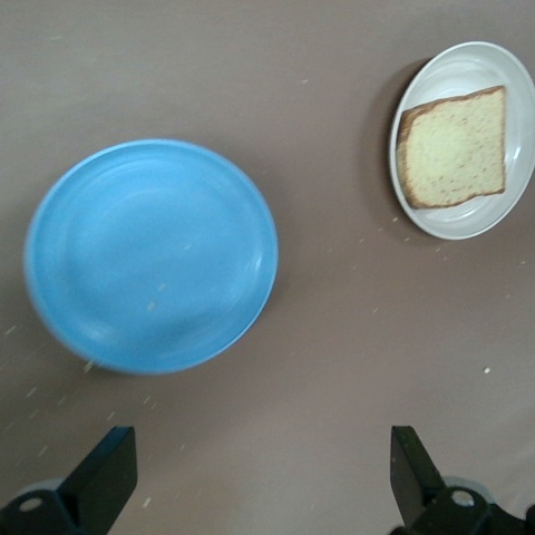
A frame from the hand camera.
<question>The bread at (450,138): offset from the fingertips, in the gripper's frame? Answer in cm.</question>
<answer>right by 17.0, then up by 17.3, then forward by 28.8</answer>
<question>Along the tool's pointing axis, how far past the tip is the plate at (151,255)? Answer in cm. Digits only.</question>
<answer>21.1</answer>
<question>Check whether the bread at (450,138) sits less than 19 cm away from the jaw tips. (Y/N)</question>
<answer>N</answer>
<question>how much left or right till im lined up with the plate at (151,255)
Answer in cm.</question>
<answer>left by 11.1</answer>
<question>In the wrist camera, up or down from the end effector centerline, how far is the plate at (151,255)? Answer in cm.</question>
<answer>up by 5.8</answer>
